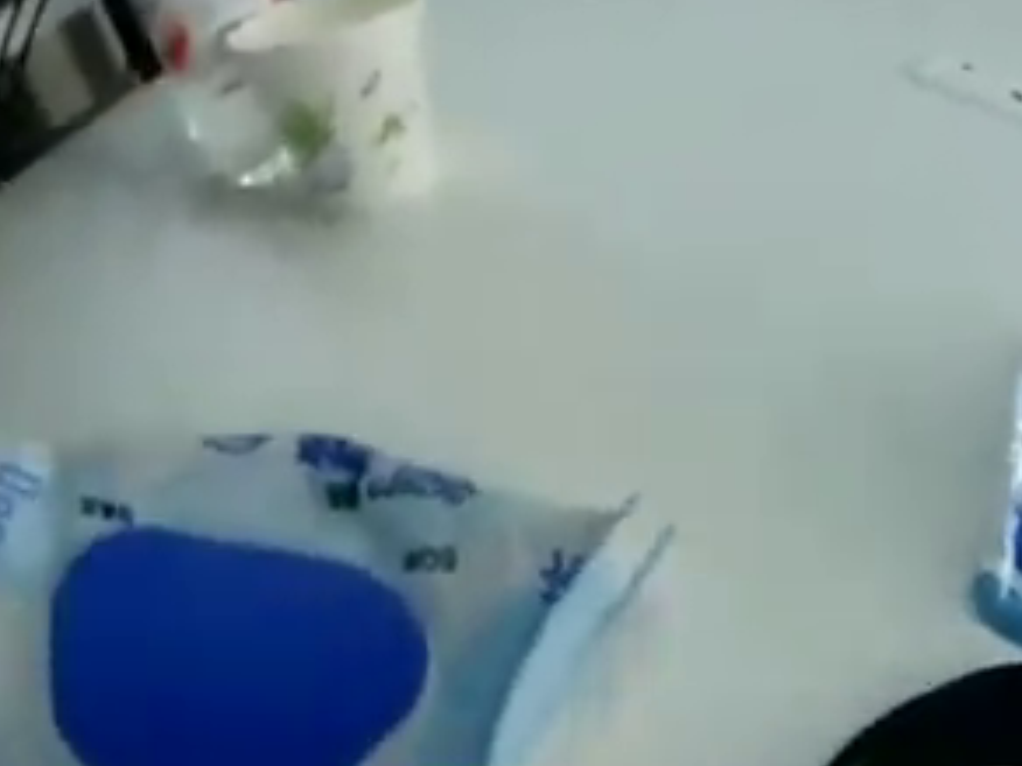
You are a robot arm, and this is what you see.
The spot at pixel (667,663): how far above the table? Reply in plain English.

It's 0.00 metres up.

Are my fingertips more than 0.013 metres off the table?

Yep.

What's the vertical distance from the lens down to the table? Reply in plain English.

The camera is at 0.16 metres.

